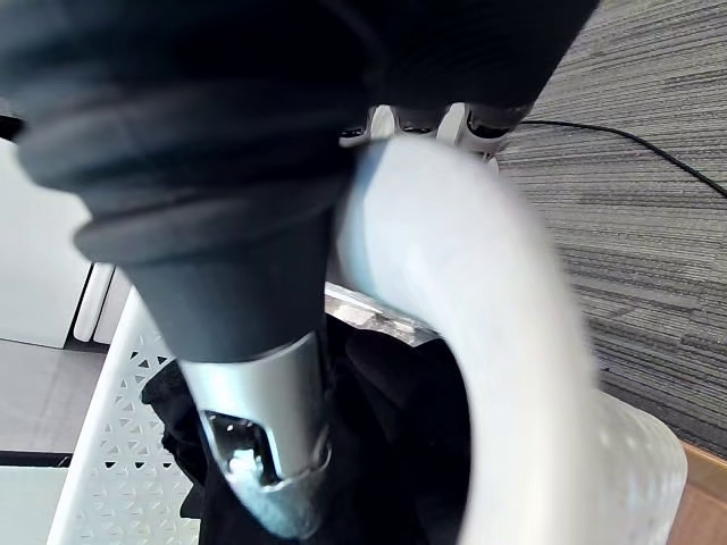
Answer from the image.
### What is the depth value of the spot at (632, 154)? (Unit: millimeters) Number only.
545

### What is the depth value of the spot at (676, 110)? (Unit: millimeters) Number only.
512

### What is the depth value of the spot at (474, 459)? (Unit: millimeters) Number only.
51

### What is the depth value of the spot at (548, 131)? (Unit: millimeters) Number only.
681

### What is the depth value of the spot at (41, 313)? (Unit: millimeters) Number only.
343

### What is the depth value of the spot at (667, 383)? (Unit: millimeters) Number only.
426

